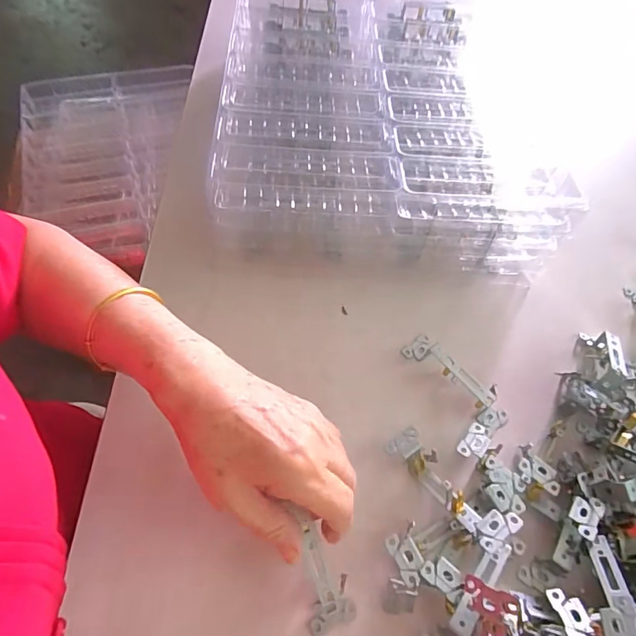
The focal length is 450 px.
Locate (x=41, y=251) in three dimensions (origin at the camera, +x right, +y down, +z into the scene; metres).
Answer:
(-0.207, -0.050, 0.333)

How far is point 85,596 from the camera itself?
30.8 centimetres

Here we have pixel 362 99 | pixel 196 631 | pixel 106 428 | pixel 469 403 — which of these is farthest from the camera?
pixel 362 99

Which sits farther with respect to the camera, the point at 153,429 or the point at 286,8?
the point at 286,8

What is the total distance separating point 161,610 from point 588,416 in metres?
0.38

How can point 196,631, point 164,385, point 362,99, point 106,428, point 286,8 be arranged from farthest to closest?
point 286,8 → point 362,99 → point 106,428 → point 196,631 → point 164,385

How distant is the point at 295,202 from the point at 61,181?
1.903 ft

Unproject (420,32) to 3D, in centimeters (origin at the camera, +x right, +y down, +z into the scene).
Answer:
(13.7, -38.0, 58.3)

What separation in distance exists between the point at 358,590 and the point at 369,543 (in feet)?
0.10

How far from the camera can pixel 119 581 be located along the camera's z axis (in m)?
0.31

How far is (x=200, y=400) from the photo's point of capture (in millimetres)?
268

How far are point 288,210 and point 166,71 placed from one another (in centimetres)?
69.9

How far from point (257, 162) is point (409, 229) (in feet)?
0.53

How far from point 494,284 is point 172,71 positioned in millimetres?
807

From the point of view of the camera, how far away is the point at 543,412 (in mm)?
407

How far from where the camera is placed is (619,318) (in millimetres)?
466

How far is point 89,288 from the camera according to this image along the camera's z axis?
12.66 inches

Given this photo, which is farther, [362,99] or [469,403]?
[362,99]

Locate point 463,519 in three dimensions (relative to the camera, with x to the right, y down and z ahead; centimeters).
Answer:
(10.6, 14.7, 33.0)

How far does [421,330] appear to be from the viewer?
0.44m

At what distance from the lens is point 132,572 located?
1.040 ft

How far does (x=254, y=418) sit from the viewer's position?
0.871 feet

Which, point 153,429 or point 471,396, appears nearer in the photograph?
point 153,429
